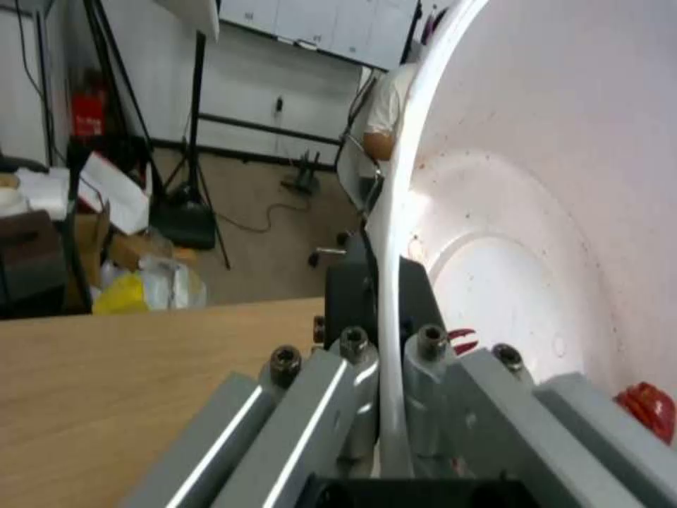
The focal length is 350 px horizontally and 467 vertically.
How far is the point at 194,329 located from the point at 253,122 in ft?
8.22

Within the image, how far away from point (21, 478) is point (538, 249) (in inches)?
21.15

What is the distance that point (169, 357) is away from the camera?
53.5cm

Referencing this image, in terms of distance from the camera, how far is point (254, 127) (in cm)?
283.1

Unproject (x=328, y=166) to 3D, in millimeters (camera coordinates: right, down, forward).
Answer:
(-89, -636, 3297)

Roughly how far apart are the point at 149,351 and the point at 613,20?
0.59 m

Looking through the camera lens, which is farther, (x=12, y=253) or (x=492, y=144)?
(x=12, y=253)

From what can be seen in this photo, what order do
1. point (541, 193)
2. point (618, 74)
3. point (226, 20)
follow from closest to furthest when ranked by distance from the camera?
point (618, 74), point (541, 193), point (226, 20)

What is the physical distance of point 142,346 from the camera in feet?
1.74

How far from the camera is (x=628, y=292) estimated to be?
0.658 feet

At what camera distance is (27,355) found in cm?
46.4

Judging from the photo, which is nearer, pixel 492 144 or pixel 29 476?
pixel 492 144

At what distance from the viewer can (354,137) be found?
6.507 feet

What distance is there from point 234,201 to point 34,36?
1350mm

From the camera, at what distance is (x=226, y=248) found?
7.040ft

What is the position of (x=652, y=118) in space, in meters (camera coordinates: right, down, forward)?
(0.164, -0.054, 0.177)

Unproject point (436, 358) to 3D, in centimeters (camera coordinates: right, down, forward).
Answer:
(2.8, 2.2, 9.9)

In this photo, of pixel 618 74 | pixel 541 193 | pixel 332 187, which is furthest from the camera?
pixel 332 187

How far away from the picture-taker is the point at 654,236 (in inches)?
7.42

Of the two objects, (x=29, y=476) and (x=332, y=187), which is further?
(x=332, y=187)

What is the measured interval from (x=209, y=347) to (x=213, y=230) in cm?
154.3

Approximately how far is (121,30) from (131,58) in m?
0.14

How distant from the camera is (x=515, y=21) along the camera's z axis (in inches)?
6.36
